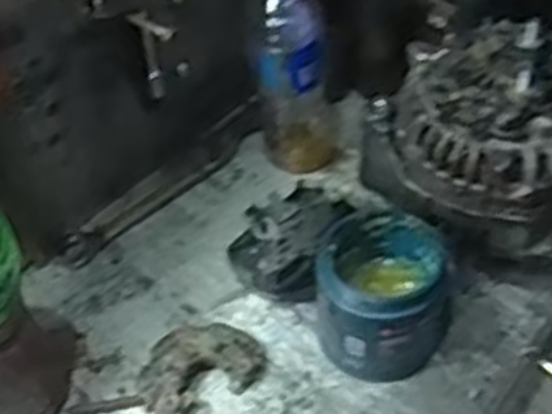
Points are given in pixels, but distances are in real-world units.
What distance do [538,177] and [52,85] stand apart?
36.9cm

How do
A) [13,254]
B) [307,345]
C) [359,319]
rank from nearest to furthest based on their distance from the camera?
[13,254] < [359,319] < [307,345]

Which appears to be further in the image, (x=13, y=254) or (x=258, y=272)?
(x=258, y=272)

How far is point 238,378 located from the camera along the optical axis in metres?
0.747

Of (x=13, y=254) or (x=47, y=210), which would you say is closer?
(x=13, y=254)

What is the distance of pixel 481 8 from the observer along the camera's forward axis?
0.871 metres

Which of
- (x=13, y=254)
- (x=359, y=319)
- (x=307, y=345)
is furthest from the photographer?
(x=307, y=345)

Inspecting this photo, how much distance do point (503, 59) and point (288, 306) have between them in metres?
0.260

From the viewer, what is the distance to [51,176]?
78.8 cm

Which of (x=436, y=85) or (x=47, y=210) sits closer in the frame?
(x=436, y=85)

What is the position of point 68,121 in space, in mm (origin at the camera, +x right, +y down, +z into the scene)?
(-168, -68, 770)

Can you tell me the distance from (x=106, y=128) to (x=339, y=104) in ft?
0.854

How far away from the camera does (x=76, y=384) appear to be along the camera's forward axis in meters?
0.749

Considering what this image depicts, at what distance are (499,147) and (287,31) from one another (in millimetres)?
202

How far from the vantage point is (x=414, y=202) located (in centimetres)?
76.9

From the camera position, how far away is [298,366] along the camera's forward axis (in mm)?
758

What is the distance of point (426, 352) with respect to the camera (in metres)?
0.722

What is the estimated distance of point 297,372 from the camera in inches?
29.69

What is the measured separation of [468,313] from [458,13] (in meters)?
0.278

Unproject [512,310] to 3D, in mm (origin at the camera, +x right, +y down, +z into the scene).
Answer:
(193, 85, 797)

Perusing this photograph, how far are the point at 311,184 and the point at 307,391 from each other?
0.719 feet

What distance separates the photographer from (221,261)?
2.711ft

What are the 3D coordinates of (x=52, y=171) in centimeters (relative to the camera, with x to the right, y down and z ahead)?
(-18.4, -2.9, 78.5)
